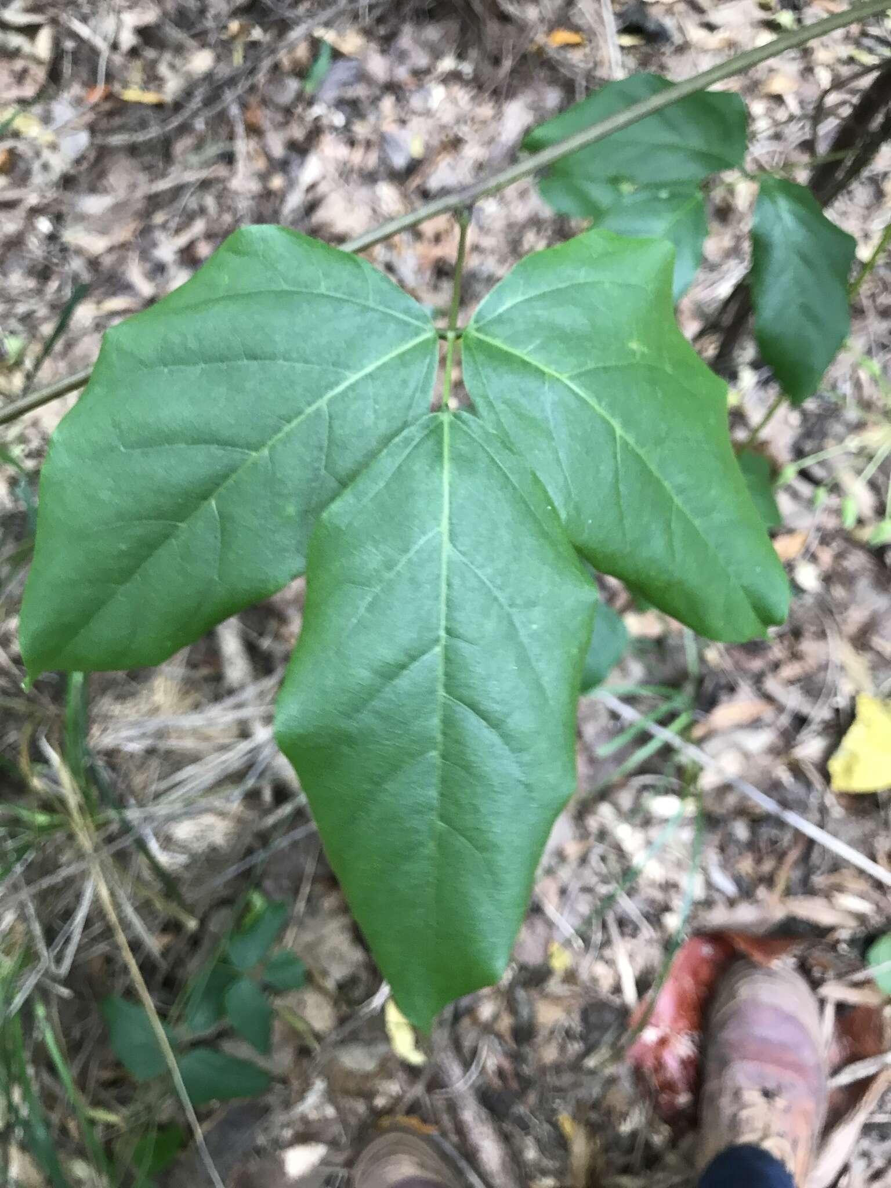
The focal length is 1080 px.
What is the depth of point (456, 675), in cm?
21.3
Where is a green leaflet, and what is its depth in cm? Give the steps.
Position in the image: (437, 699)
Edge pixels: (428, 1027), (447, 413)
Size in the image = sqrt((447 - 428)**2 + (1027 - 413)**2) = 614 px
Physical size ~ 12.2 cm
Depth = focal length * physical size / size in the image = 1080 * 12.2 / 614 = 21.5 cm
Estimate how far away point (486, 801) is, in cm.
21.1
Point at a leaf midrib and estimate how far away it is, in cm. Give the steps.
Position in the image: (247, 463)
Edge pixels: (65, 649), (433, 328)
Size in the image = sqrt((433 - 65)**2 + (649 - 328)**2) = 488 px
Physical size ~ 10.2 cm
Depth = focal length * physical size / size in the image = 1080 * 10.2 / 488 = 22.6 cm
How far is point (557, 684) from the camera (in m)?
0.22
